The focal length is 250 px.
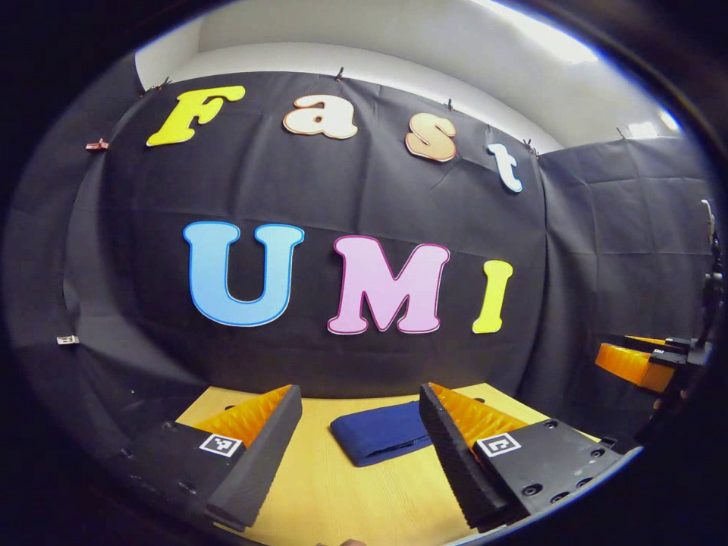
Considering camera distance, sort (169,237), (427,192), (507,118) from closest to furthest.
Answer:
(169,237) < (427,192) < (507,118)

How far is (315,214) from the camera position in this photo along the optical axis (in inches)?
25.32

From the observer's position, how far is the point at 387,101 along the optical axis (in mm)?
749

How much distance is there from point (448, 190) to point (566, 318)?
840mm

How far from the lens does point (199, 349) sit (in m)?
0.603

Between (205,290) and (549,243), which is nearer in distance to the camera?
(205,290)

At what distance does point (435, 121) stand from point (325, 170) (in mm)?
558

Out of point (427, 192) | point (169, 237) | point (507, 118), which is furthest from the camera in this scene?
point (507, 118)

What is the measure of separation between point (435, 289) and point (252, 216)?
1.915 ft

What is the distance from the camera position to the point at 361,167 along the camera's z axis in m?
0.687

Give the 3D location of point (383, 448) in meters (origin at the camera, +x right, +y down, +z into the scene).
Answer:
(0.050, 0.493, 0.452)

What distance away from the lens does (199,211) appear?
0.550m

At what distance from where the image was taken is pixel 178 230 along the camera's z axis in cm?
53.2

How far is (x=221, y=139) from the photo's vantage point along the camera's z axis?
56.4cm

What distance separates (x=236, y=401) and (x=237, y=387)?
0.198 feet

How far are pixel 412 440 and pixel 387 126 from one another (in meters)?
1.138

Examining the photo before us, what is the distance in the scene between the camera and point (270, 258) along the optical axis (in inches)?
23.82

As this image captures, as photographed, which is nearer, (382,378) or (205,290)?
(205,290)

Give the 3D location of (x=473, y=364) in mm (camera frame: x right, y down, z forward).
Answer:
(425, 398, 809)

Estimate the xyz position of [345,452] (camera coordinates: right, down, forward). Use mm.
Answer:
(-48, 547, 483)

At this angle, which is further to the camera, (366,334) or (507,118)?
(507,118)

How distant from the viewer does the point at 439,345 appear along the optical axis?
0.753 meters

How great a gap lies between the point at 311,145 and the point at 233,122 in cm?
30.3
